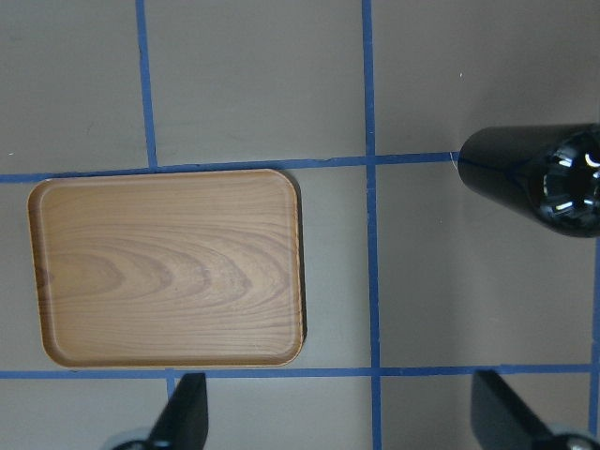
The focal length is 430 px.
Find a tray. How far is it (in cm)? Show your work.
Position in the image: (167, 271)
Edges: (36, 277), (300, 266)
Size in pixels = √((300 - 36)² + (277 - 266)²) = 264 px
Physical size ≈ 31.2 cm
Depth = focal length · physical size / size in pixels = 430 · 31.2 / 264 = 50.8 cm
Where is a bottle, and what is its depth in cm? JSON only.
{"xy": [540, 171], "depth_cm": 28.1}
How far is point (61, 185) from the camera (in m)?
0.498
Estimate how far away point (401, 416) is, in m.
0.504
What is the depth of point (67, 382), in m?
0.528
